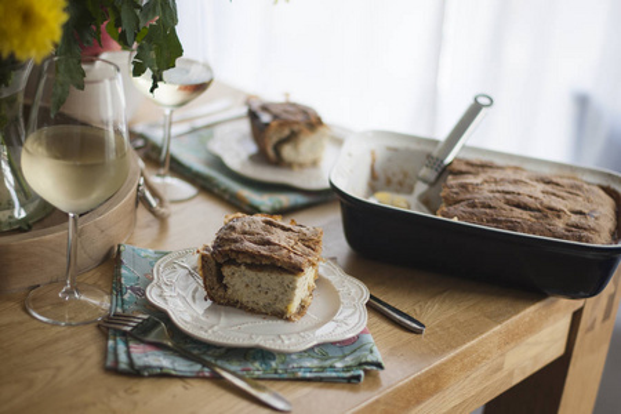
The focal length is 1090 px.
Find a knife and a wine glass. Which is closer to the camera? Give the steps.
Knife: pixel (396, 315), depth ≈ 91.1 cm
Wine glass: pixel (75, 171), depth ≈ 80.5 cm
Comparison: 80.5 < 91.1
Closer: wine glass
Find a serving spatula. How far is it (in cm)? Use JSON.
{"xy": [438, 160], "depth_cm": 106.4}
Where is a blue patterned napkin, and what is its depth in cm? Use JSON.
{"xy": [231, 358], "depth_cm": 83.3}
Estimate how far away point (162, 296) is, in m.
0.871
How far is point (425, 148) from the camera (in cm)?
109.7
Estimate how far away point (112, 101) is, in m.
0.816
